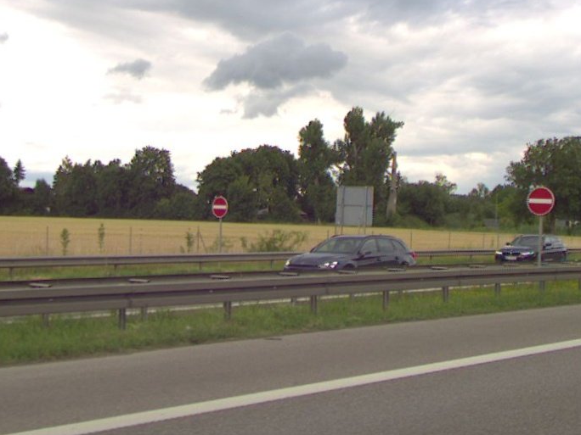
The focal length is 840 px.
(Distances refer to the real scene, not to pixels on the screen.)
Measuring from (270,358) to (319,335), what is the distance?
6.95 ft

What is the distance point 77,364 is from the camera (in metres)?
8.85

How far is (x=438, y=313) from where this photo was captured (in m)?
15.2

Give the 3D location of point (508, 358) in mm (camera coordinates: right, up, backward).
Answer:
(2494, -1582, -10240)

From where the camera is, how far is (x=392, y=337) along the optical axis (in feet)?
38.5

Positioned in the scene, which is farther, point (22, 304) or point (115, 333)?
point (115, 333)

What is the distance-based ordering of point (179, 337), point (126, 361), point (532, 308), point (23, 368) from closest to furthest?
point (23, 368) < point (126, 361) < point (179, 337) < point (532, 308)

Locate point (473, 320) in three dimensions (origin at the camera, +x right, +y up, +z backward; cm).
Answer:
(293, -163, -1427)

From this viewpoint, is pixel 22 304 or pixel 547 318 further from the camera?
pixel 547 318

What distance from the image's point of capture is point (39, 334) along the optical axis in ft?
33.5

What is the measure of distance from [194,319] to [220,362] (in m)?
2.87

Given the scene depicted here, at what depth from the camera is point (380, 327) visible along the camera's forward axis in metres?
13.0

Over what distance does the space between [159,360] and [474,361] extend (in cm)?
358

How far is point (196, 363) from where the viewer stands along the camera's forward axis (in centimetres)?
924

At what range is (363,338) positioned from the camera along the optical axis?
11.6 meters

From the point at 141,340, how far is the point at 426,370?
347 cm

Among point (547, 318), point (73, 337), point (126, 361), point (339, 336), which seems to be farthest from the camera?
point (547, 318)

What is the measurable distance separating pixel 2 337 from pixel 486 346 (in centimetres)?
611

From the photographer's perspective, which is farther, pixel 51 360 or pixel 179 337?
pixel 179 337

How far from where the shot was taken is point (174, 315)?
541 inches

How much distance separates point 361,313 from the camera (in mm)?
14167

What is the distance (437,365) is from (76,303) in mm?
4299

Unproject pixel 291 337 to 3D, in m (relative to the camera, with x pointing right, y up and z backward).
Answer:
(-0.01, -1.57, -11.60)
